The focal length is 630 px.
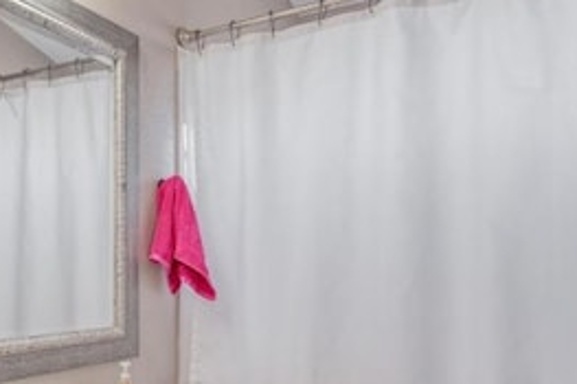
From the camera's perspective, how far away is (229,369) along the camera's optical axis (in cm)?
193

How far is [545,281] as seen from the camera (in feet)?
5.32

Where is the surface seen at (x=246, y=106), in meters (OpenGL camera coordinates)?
(-0.14, 0.26, -2.00)

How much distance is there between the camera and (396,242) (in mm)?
1769

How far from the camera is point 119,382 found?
1.66 meters

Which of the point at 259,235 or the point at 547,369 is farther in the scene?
the point at 259,235

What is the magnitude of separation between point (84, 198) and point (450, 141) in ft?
3.23

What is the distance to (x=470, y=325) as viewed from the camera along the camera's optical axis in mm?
1662

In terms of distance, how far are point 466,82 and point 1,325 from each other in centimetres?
131

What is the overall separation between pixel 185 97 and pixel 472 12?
864 mm

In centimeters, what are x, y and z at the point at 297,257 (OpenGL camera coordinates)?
(2, -20, -188)

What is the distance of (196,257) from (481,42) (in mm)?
939

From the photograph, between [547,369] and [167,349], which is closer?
[547,369]

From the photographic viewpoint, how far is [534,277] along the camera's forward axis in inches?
64.4

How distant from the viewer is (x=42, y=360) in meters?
1.42

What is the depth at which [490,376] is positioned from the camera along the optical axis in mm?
1626

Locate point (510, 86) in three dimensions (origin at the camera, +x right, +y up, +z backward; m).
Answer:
(0.53, 0.25, -1.71)

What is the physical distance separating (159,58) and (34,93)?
0.51m

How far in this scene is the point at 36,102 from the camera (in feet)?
5.20

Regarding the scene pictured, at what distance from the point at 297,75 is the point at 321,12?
0.19 m
